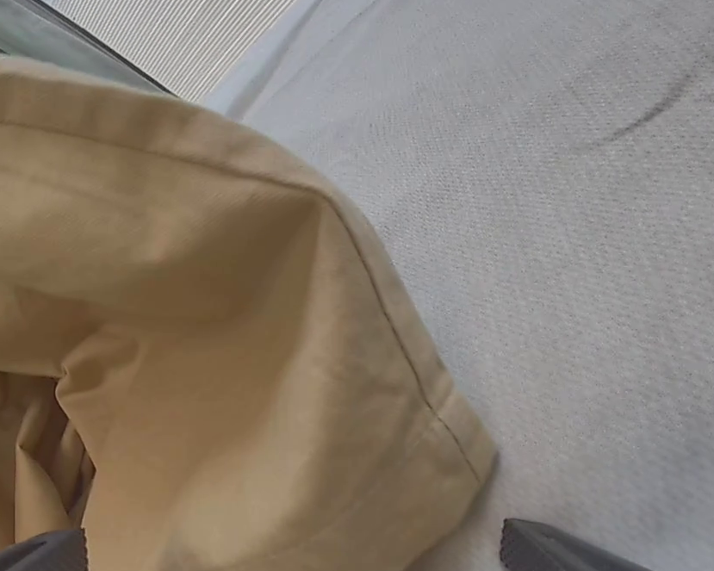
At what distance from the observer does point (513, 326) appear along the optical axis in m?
0.102

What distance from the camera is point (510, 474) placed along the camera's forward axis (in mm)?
84

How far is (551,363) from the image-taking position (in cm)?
9.1

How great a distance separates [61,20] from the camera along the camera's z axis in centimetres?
98.2

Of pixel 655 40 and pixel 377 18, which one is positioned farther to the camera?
pixel 377 18

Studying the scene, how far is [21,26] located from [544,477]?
1.395 m

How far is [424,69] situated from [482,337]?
15.4 cm

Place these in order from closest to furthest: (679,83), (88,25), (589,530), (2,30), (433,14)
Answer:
(589,530) < (679,83) < (433,14) < (2,30) < (88,25)

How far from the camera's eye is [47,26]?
2.998 feet

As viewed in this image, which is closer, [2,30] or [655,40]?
[655,40]

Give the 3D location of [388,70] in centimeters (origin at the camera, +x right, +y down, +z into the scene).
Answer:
(2.0, -12.0, 23.9)

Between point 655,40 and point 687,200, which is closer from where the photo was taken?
point 687,200

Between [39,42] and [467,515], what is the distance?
4.478 ft

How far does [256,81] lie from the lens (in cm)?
51.5

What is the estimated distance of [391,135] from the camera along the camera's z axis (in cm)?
19.5

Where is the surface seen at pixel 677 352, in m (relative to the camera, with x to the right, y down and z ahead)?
(0.059, 0.011, 0.073)

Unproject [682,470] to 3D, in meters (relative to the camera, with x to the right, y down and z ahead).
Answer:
(0.054, 0.029, 0.062)

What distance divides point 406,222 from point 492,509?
97mm

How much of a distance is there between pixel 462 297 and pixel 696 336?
0.192 feet

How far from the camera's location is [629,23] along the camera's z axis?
0.120 meters

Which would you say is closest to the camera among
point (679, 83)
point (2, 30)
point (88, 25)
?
point (679, 83)

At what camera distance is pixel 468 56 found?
0.183 meters
